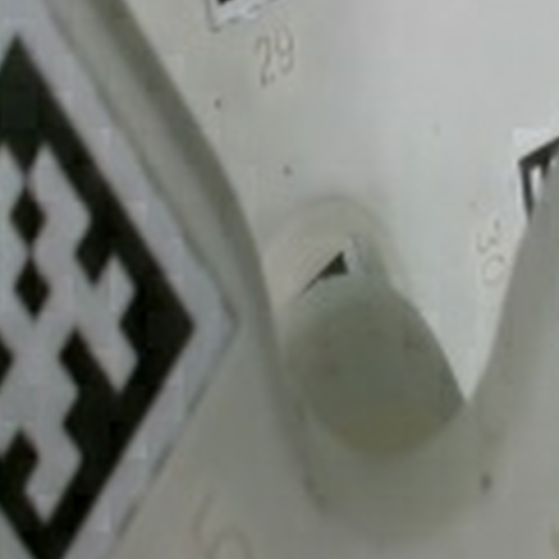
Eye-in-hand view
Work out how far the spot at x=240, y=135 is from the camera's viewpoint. Somewhere near 6.9 in.
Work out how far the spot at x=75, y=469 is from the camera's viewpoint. Somewhere near 2.6 in.
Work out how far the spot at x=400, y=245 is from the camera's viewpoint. Somewhere near 7.0 in.
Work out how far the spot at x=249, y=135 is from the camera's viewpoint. Somewhere near 6.9 in.
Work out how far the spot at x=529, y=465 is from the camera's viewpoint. Somewhere near 2.6 in.
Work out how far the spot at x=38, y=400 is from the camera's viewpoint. Somewhere near 2.5 in.
